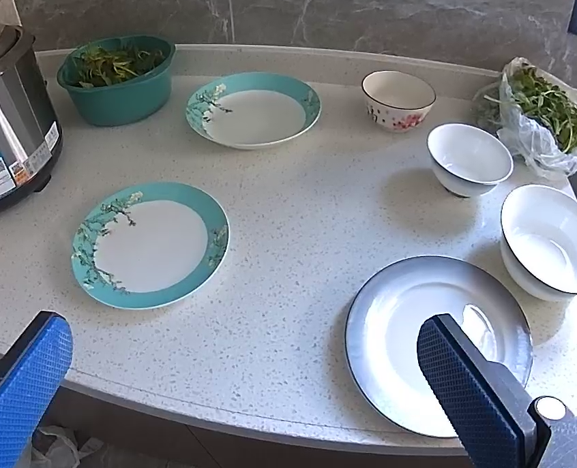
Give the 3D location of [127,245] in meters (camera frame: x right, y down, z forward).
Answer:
(-0.193, 0.016, 0.482)

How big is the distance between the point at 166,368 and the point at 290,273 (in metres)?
0.165

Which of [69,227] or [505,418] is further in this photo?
[69,227]

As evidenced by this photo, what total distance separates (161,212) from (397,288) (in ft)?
0.989

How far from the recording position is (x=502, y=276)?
0.442m

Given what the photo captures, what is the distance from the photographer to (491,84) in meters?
0.633

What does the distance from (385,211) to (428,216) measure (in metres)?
0.056

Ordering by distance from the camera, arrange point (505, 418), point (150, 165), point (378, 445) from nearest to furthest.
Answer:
point (505, 418) → point (378, 445) → point (150, 165)

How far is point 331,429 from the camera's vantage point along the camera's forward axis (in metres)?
0.344

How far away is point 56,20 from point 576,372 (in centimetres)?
103.2

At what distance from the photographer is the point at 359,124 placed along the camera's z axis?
630mm

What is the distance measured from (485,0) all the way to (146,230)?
2.017ft

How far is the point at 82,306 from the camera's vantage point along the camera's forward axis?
420 mm

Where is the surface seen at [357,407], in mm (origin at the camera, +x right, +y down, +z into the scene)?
(64, 157, 357)

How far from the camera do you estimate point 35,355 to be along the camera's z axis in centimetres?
8.4

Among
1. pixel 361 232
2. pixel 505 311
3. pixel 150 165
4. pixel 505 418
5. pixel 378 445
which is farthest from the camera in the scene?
pixel 150 165

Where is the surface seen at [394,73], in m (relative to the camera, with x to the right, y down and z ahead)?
(0.185, -0.269, 0.666)

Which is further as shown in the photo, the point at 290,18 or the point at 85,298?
the point at 290,18

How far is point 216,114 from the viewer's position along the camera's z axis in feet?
2.170

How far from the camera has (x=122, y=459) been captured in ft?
3.382

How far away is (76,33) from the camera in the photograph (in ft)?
2.329

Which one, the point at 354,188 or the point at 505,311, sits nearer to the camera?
the point at 505,311

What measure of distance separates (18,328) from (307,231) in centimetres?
35.5
